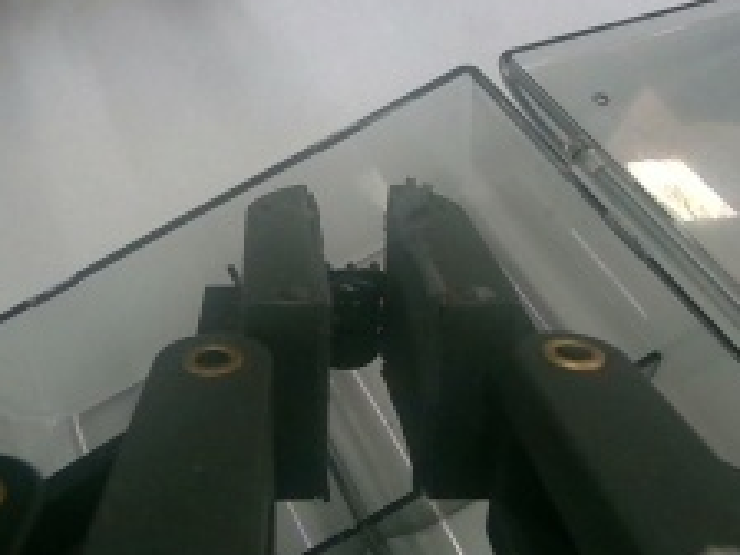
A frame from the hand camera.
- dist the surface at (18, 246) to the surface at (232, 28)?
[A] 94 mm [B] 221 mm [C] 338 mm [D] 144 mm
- A
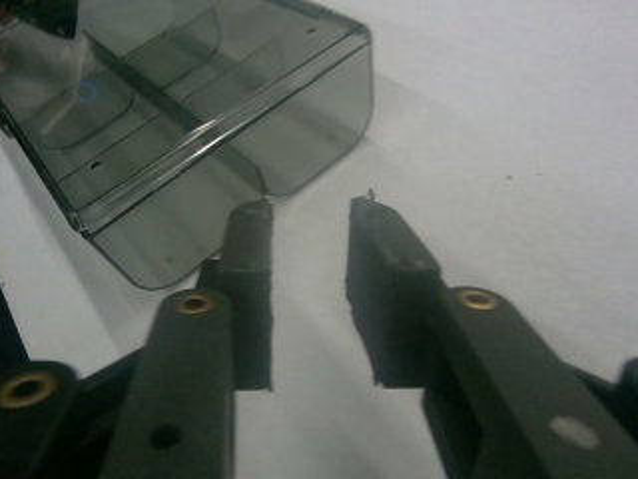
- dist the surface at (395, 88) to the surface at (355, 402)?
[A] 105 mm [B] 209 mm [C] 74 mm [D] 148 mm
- D
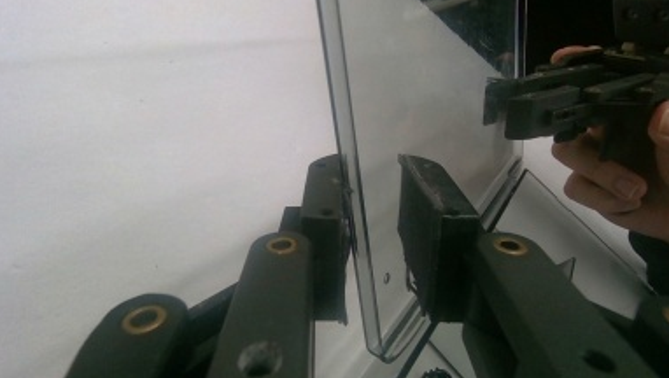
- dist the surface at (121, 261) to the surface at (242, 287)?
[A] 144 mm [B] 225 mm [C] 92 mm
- C
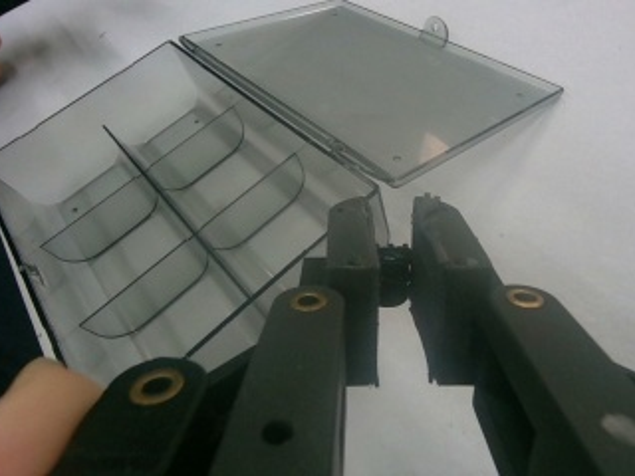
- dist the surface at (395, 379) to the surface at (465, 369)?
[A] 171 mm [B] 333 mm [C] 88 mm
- C
